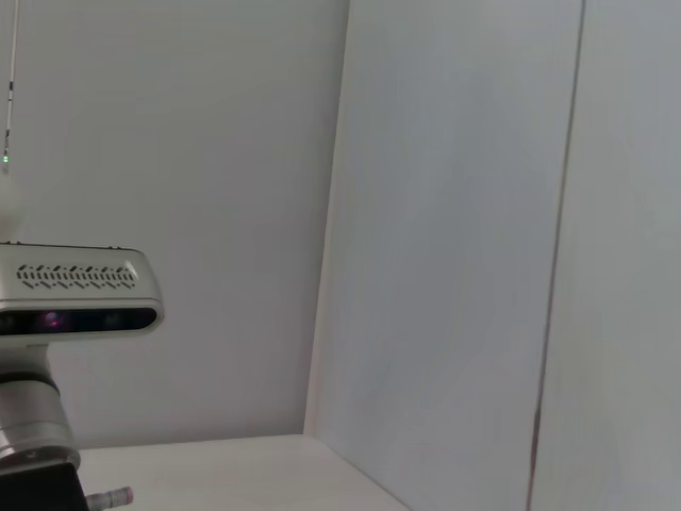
Measured in 3D, the distance from the point at (x=203, y=356) to the point at (x=376, y=17) is 46.0 centimeters.
The distance between the lens and the point at (x=497, y=340) is 57.0 centimeters.
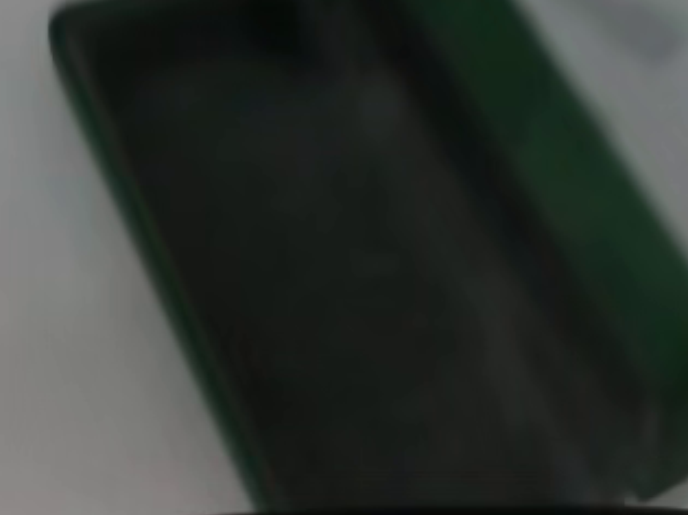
Measured in 3D, the distance from the point at (x=51, y=140) to the point at (x=22, y=84) is 1.5 centimeters.
The distance between the lens and the point at (x=51, y=140) is 29.0 centimeters.
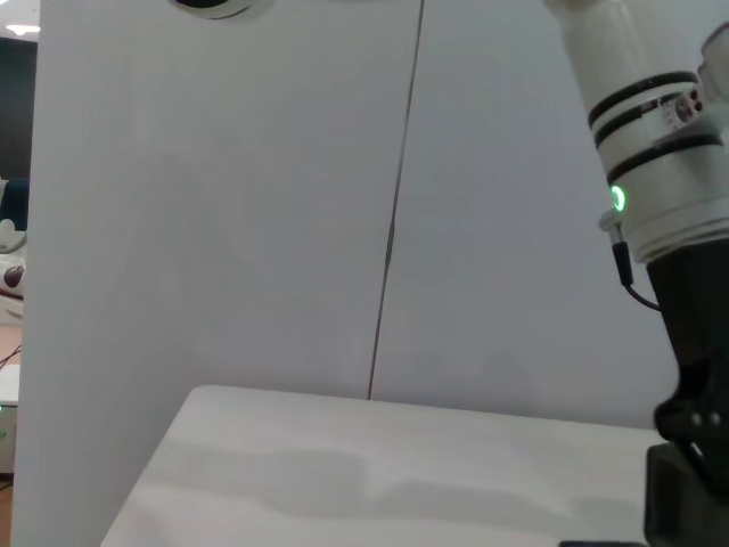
Measured in 3D, the distance from the point at (x=522, y=520) to the point at (x=346, y=60) is 46.4 centimeters.
The distance between the lens and the point at (x=571, y=441) is 73.6 centimeters.
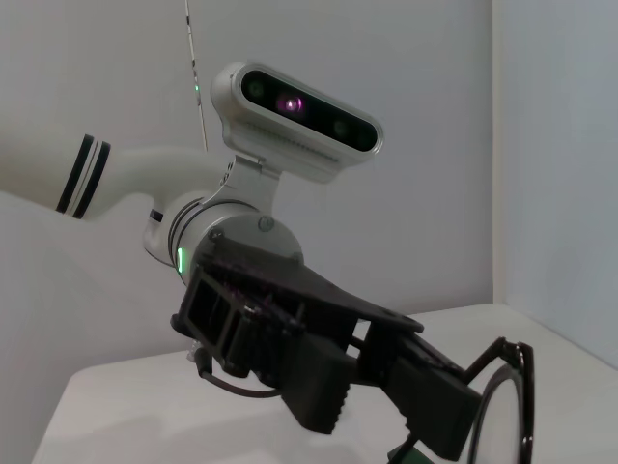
Measured in 3D, the distance from the point at (x=598, y=199) to the point at (x=174, y=279) is 49.8 centimeters.
The distance between the lens and the point at (x=500, y=271) is 82.8 centimeters.
